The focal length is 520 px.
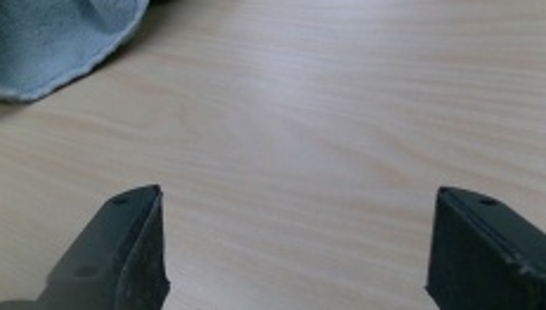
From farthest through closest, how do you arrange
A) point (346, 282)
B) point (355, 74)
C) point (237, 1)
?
point (237, 1)
point (355, 74)
point (346, 282)

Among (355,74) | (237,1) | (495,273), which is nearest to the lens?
(495,273)

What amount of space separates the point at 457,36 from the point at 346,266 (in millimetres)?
147

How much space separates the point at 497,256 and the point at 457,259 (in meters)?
0.011

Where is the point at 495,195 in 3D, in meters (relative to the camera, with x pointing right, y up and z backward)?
(0.079, -0.015, -0.185)

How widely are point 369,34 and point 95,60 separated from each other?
15.9 centimetres

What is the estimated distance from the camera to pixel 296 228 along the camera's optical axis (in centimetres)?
19.1

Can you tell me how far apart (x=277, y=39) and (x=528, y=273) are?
0.243 metres

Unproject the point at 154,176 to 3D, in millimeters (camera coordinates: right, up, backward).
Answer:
(-53, -10, -228)

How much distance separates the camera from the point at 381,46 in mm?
270

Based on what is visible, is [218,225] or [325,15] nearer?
[218,225]

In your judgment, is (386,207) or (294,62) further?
(294,62)

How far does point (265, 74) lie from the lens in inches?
10.67

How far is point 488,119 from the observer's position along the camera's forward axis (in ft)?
0.704

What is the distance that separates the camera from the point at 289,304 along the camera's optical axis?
168 millimetres

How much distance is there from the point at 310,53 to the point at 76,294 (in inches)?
8.98

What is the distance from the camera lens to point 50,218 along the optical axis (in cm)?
22.0

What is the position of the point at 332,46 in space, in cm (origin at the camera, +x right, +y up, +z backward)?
(3.1, 5.7, -27.9)

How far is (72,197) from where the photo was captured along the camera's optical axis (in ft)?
0.748

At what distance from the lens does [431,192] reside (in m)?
0.191

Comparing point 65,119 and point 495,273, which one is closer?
point 495,273

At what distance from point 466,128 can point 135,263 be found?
0.170 meters

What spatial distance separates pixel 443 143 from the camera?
0.209 m
